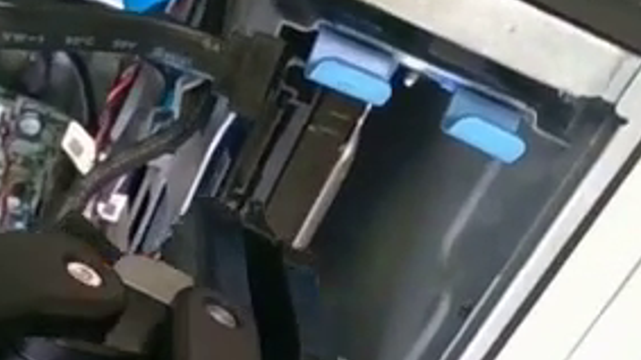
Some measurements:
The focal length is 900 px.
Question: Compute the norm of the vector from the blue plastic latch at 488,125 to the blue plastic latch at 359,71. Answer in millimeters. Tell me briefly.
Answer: Close to 28 mm.

